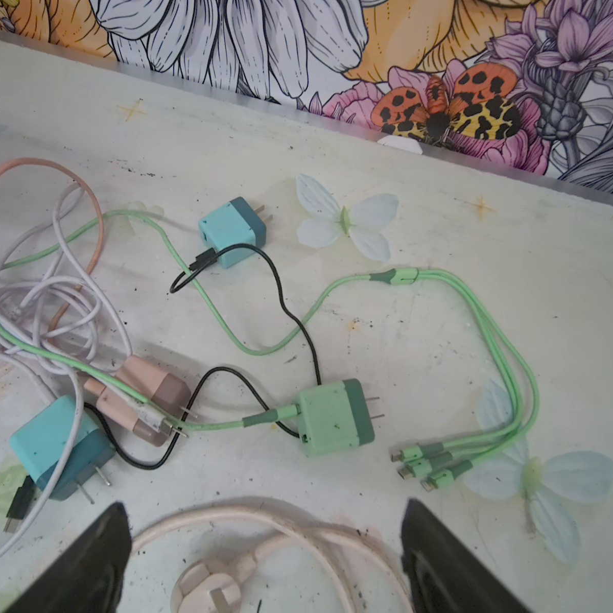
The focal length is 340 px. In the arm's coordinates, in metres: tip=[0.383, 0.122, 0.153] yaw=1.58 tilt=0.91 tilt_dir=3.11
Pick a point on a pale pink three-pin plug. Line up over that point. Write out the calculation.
Pale pink three-pin plug: pixel (209, 589)
Where the gripper would land: (249, 509)
Error right in the picture: about -0.021 m
Error up in the picture: about -0.035 m
Picture right, in the arm's axes = (cos(yaw), sin(yaw)) = (cos(1.58), sin(1.58)) = (-0.009, 1.000)
Picture up, in the arm's axes = (-sin(yaw), cos(yaw)) = (-1.000, -0.009)
Move = error right * picture right + error up * picture up = -0.021 * (-0.009, 1.000) + (-0.035) * (-1.000, -0.009) = (0.035, -0.021) m
New position = tip + move = (0.383, 0.122) + (0.035, -0.021) = (0.418, 0.101) m
Distance to move = sqrt(0.035^2 + (-0.021)^2) = 0.041 m
Lined up before moving (within 0.02 m)? 0.041 >= 0.02, so no
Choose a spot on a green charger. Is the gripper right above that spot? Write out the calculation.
Green charger: pixel (336, 417)
Where the gripper would land: (249, 509)
Error right in the picture: about 0.056 m
Error up in the picture: about 0.050 m
Picture right, in the arm's axes = (cos(yaw), sin(yaw)) = (cos(1.58), sin(1.58)) = (-0.009, 1.000)
Picture up, in the arm's axes = (-sin(yaw), cos(yaw)) = (-1.000, -0.009)
Move = error right * picture right + error up * picture up = 0.056 * (-0.009, 1.000) + 0.050 * (-1.000, -0.009) = (-0.051, 0.056) m
New position = tip + move = (0.383, 0.122) + (-0.051, 0.056) = (0.332, 0.178) m
Distance to move = sqrt((-0.051)^2 + 0.056^2) = 0.076 m
Lined up (within 0.02 m)? 0.076 >= 0.02, so no
